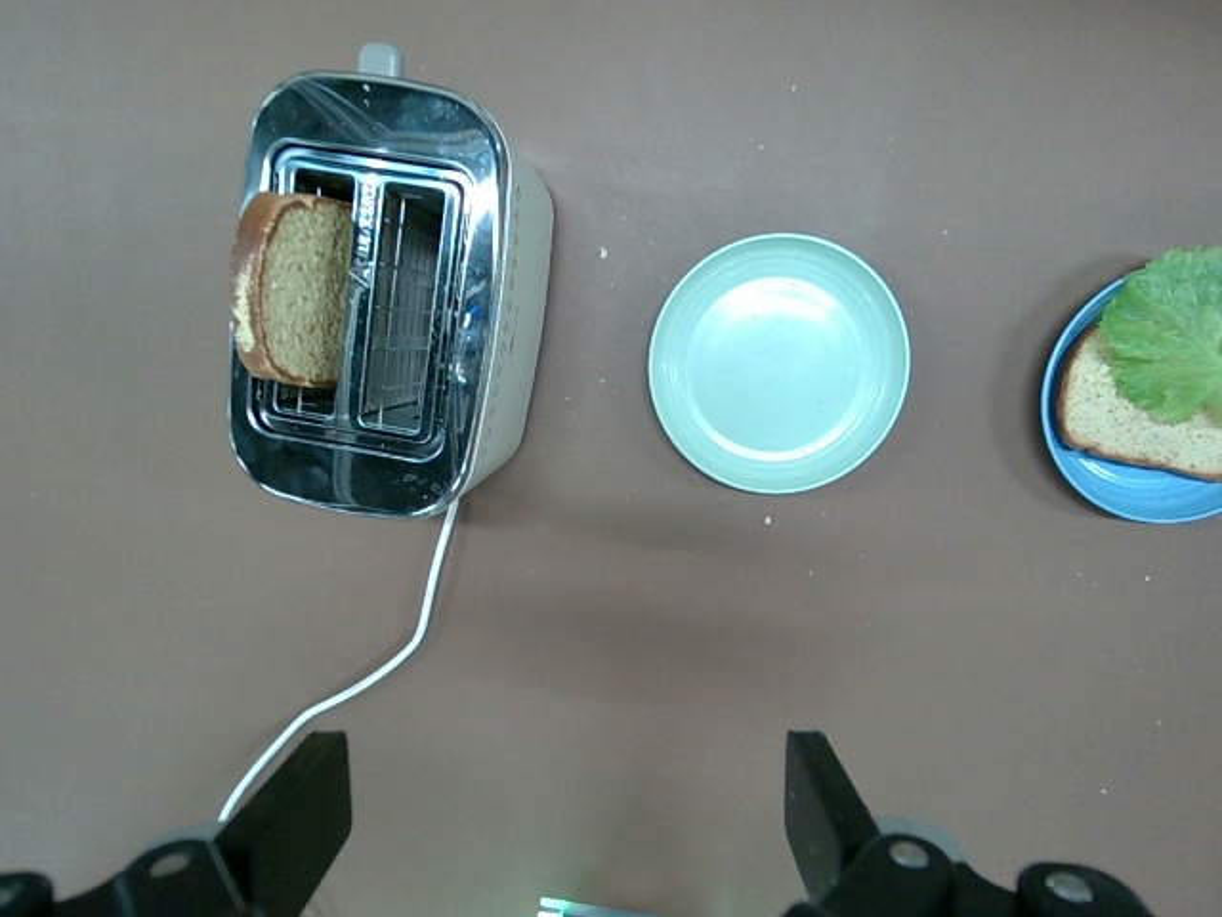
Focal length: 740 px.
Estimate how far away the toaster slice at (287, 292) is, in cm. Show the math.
Physical size ≈ 10.2 cm
Edge pixels: (280, 383), (296, 193)
Apparent size = √((296 − 280)² + (383 − 193)²) = 191 px
Depth = focal length × physical size ÷ apparent size = 740 × 10.2 ÷ 191 = 39.5 cm
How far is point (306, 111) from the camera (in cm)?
40.4
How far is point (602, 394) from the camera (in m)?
0.60
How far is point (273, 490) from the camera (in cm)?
44.2
